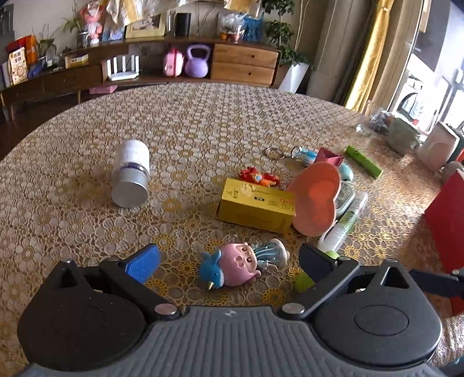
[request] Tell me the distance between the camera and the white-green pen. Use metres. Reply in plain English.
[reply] Its depth is about 0.209 metres.
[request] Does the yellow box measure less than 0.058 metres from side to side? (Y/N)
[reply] Y.
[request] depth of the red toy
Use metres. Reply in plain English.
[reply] Estimated at 0.245 metres.
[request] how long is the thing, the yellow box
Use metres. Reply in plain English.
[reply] It's about 0.068 metres long.
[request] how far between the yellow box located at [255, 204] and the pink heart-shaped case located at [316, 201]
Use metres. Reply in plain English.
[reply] About 0.062 metres, straight-line.
